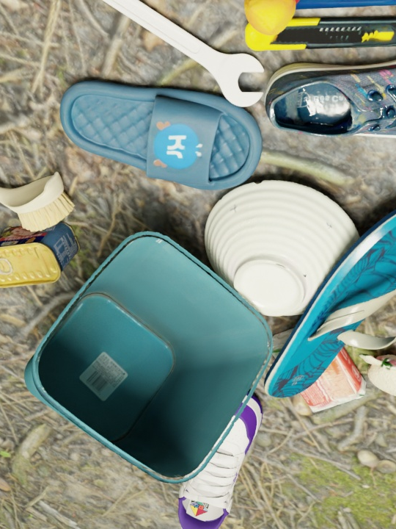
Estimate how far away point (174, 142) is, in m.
0.653
